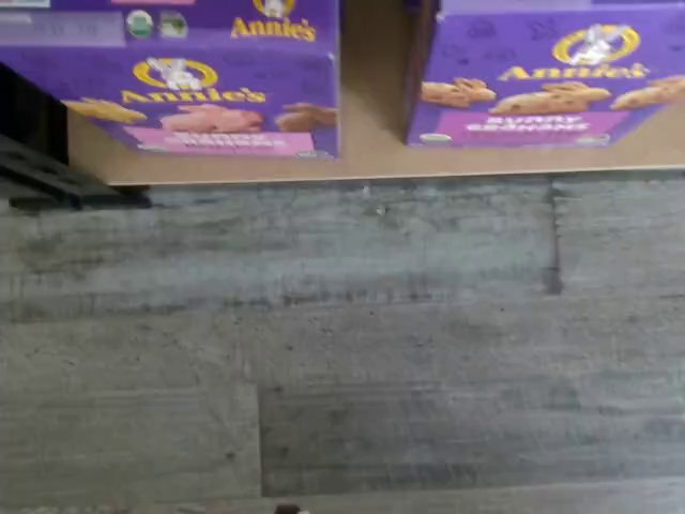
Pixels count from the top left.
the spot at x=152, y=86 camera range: 28.8 cm
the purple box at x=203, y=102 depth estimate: 31.1 cm
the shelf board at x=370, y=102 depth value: 44.8 cm
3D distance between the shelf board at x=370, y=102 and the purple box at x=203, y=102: 16.5 cm
